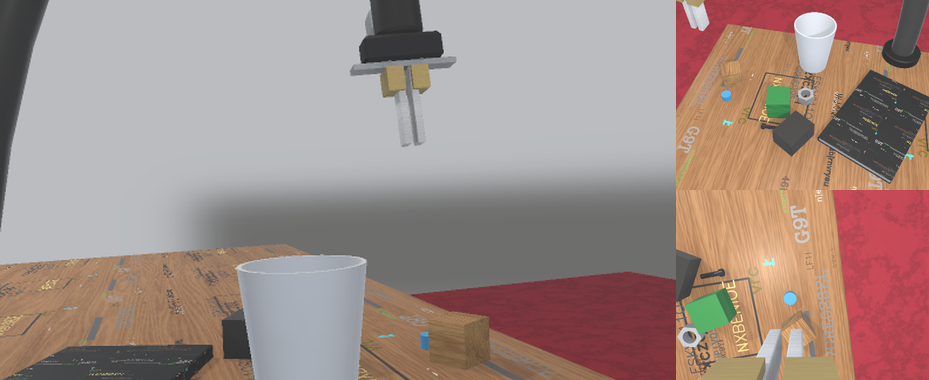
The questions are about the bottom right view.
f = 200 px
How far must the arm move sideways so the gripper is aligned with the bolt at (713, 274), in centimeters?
Left by 12.4 centimeters.
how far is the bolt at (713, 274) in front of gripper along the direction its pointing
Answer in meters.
0.183 meters.
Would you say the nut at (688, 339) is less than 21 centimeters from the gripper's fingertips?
No.
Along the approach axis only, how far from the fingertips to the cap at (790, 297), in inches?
7.5 inches.
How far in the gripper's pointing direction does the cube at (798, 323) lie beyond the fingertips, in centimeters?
16.8 centimeters.
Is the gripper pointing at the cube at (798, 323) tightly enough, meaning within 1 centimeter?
No.
